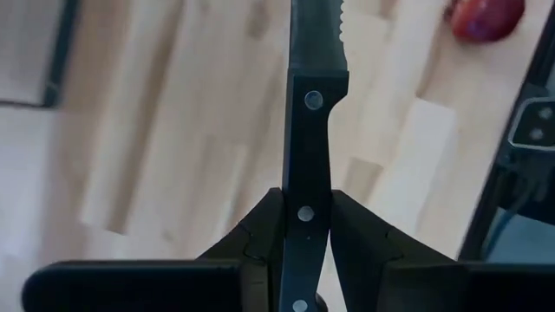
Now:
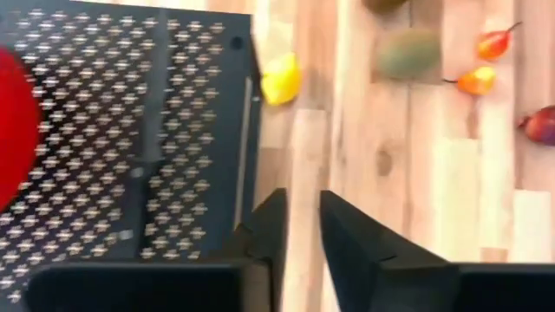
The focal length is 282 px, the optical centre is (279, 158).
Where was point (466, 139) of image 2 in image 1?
[374, 15]
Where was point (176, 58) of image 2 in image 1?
out of view
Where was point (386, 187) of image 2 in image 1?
[253, 54]
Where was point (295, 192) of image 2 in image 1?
[132, 33]
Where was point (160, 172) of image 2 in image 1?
out of view
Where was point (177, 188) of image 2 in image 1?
out of view
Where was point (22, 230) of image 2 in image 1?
out of view
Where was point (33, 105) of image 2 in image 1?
out of view
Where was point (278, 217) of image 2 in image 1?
on the gripper
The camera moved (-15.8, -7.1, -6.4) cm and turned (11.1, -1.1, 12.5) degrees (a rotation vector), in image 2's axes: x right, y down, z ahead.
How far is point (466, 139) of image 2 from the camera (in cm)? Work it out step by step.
Match in image 1: (374, 15)
Lens distortion: small
With the camera's turn undone = (374, 15) rotated by (-11.1, 1.1, -12.5) degrees = (347, 61)
Parallax in x = 347 - 466 = -119 px
Pixels from centre = 347 - 279 = 68 px
Depth = (focal length * move right - pixels from centre * move ahead) / parallax = (282 * (-15.8) - 68 * (-6.4)) / (-119) = (-4455.6 - (-435.2)) / (-119) = -4020.4 / (-119) = 33.8 cm
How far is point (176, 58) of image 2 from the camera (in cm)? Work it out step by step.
Match in image 1: out of view, so can't triangulate
Estimated depth ≈ 19.8 cm
